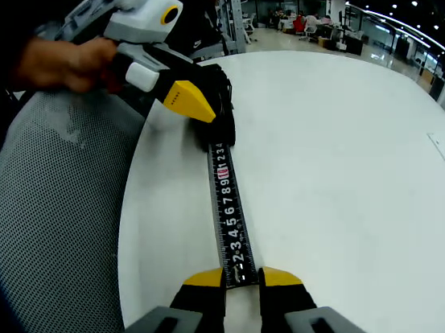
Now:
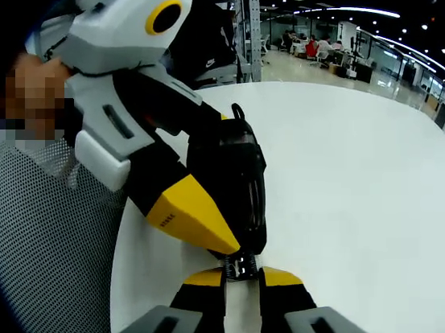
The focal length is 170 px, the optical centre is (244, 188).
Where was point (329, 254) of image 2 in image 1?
[289, 148]
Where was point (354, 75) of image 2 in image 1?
[344, 48]
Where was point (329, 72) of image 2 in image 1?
[319, 46]
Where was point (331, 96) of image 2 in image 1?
[303, 59]
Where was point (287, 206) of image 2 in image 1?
[256, 122]
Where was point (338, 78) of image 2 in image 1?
[328, 51]
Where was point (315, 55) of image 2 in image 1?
[304, 30]
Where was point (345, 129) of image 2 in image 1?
[311, 79]
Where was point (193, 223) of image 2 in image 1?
[189, 102]
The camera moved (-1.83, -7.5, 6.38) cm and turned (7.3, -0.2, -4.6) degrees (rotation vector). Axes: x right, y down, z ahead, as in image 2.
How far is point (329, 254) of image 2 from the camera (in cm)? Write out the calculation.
Match in image 1: (289, 148)
Lens distortion: too large to triangulate
Depth by eye ≈ 12.6 cm
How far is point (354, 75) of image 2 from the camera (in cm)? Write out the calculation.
Match in image 1: (344, 48)
Lens distortion: too large to triangulate
Depth by eye ≈ 295.2 cm
